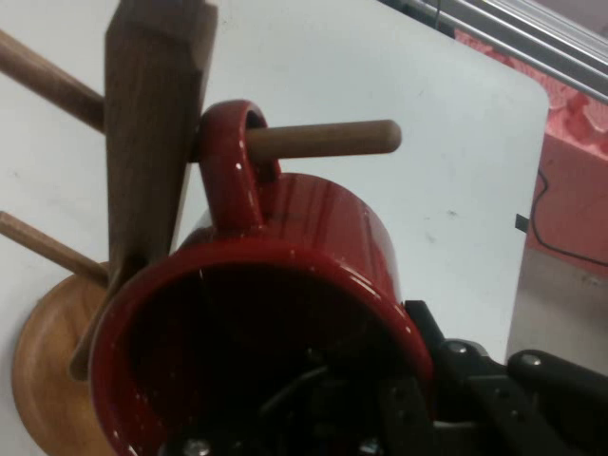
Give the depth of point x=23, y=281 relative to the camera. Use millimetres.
It's 415 millimetres away.
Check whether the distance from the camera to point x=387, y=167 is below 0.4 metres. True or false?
False
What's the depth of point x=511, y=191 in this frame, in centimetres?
Approximately 59.1 centimetres.
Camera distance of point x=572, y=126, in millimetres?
I'd estimate 1075 millimetres.
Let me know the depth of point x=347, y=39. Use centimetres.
Close to 63.2 centimetres.
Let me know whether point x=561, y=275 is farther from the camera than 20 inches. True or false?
True
